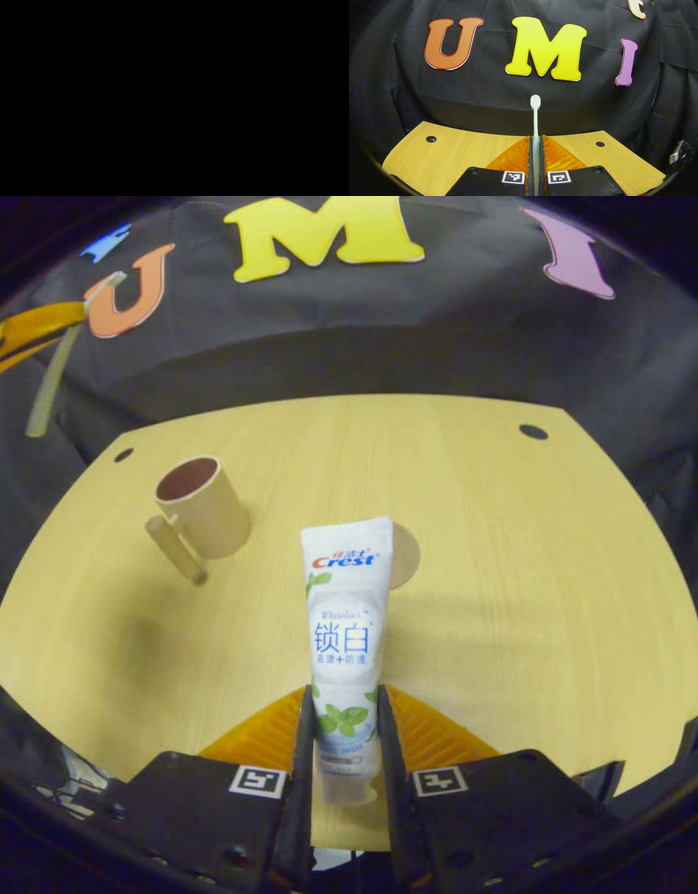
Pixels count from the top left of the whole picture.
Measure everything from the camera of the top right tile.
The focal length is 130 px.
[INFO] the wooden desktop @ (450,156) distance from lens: 376 millimetres
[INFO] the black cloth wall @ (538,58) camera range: 496 millimetres
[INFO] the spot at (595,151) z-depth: 469 millimetres
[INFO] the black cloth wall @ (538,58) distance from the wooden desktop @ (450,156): 566 millimetres
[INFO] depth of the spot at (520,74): 510 millimetres
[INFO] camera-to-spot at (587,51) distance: 496 millimetres
